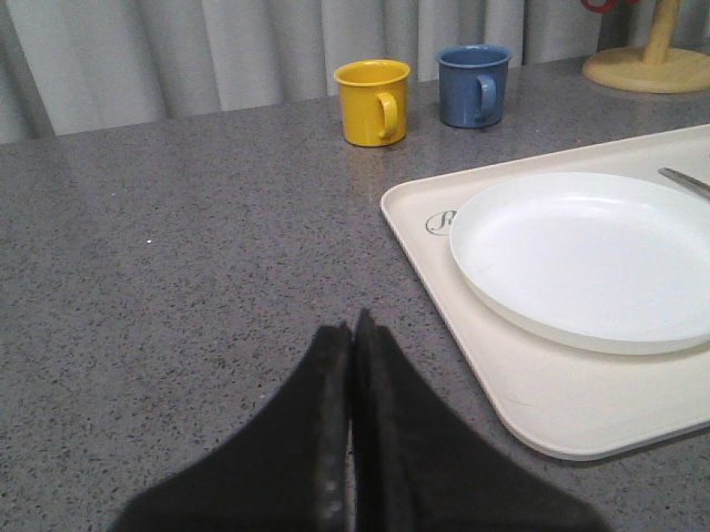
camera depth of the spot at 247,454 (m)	0.070
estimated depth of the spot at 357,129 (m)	0.558
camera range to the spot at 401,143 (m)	0.568
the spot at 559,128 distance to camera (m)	0.573
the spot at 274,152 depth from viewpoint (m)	0.573
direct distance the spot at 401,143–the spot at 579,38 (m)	0.371
